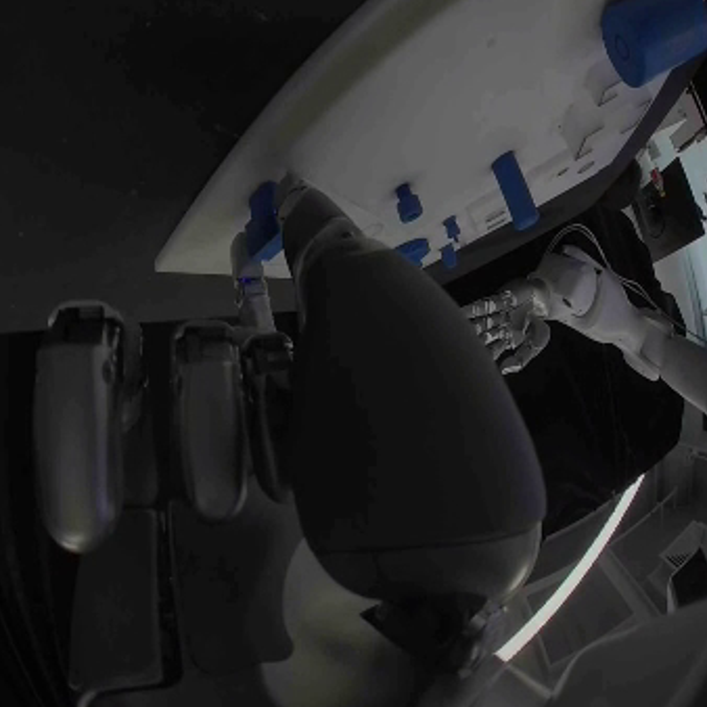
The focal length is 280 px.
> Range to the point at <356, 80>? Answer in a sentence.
The depth of the point at <356, 80> is 2.7 inches.
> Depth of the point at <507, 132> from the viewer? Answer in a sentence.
The z-distance from the camera to the point at <507, 132> is 4.9 inches.
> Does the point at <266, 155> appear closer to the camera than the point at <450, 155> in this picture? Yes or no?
yes
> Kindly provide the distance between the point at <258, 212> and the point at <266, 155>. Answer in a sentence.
The point at <266, 155> lies at a distance from the point at <258, 212> of about 0.9 inches.
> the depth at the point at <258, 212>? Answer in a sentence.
The distance from the camera to the point at <258, 212> is 4.7 inches.
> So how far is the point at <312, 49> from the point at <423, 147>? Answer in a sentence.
The distance from the point at <312, 49> to the point at <423, 147> is 2.5 inches.
